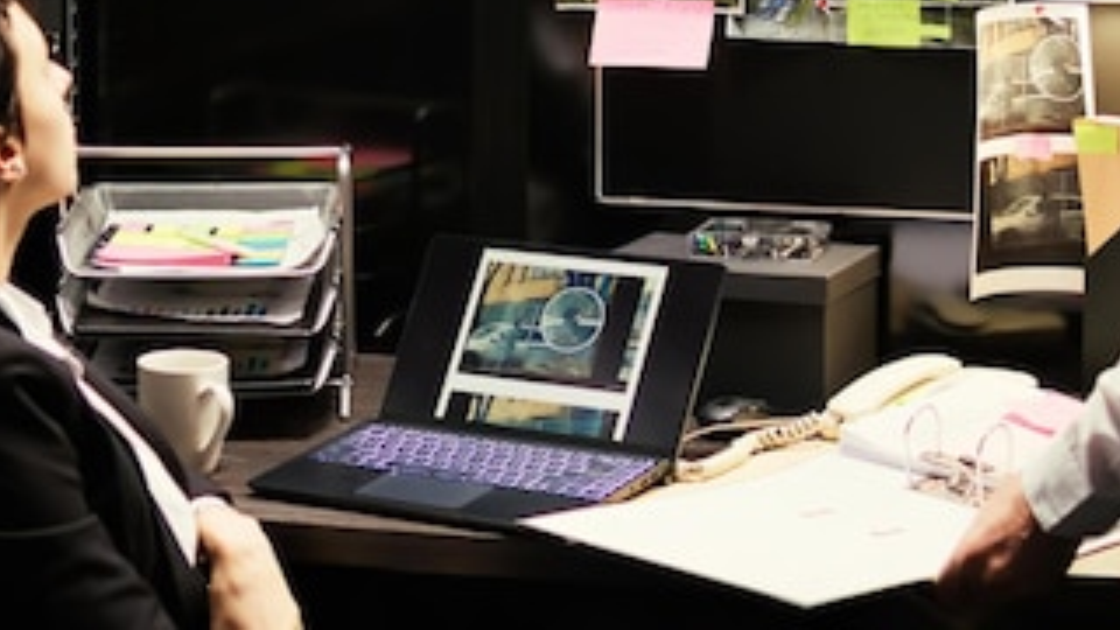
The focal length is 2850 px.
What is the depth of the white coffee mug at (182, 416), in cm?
254.9
